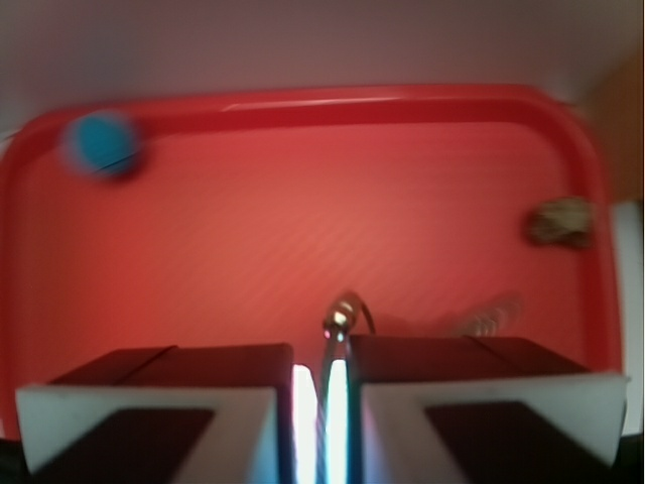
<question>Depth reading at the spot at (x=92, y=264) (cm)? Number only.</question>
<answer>21.6</answer>
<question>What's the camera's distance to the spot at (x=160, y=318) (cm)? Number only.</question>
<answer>21.1</answer>
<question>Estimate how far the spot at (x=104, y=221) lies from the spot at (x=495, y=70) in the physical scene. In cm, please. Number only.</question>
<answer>26.7</answer>
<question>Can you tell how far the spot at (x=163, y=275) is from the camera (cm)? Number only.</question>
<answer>21.4</answer>
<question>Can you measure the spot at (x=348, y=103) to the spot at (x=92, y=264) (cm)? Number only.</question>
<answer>19.9</answer>
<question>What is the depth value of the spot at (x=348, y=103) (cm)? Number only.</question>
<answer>20.9</answer>
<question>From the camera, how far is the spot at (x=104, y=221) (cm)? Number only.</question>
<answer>21.9</answer>
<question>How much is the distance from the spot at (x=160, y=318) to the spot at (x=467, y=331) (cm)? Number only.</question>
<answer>19.4</answer>
